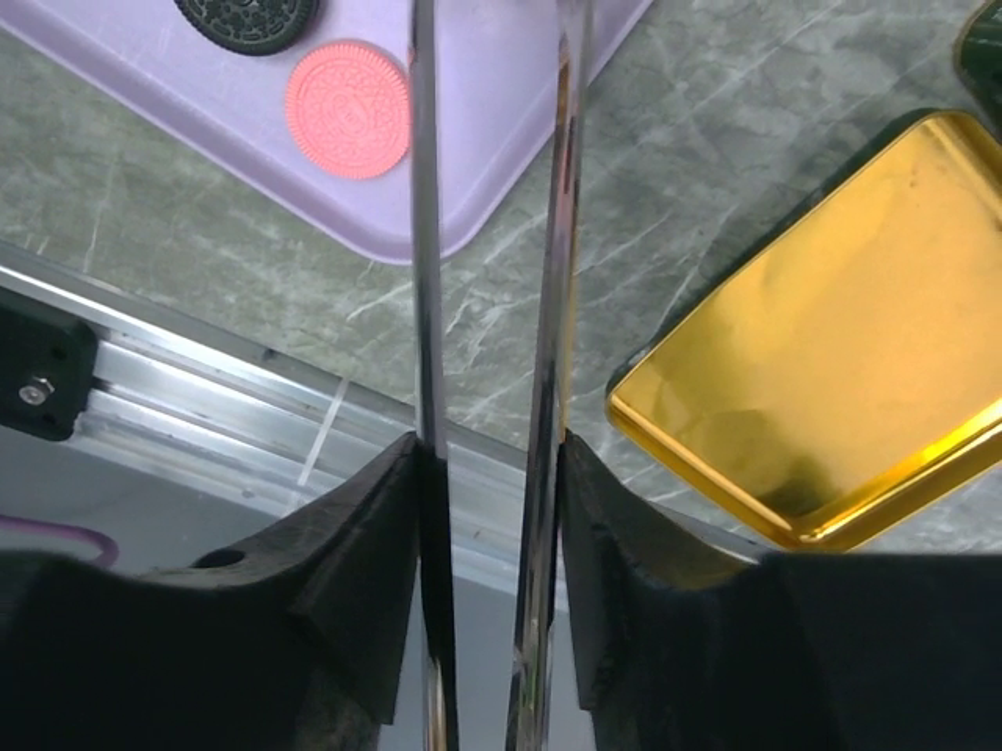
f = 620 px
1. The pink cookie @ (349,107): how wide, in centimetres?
~4.3 cm
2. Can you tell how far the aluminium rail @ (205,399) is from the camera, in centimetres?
~28.8 cm
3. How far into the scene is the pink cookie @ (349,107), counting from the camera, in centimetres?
~21.0 cm
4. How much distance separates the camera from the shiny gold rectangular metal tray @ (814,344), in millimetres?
~273 mm
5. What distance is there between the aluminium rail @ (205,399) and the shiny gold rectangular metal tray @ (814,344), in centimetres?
~28.1 cm
